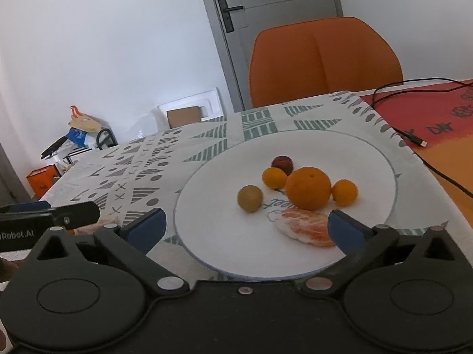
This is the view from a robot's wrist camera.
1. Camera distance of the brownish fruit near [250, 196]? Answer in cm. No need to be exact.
24 cm
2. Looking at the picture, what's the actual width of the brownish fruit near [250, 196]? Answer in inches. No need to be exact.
1 in
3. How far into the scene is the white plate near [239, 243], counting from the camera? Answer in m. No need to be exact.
0.21 m
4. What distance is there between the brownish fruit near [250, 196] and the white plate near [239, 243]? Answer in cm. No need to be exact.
5 cm
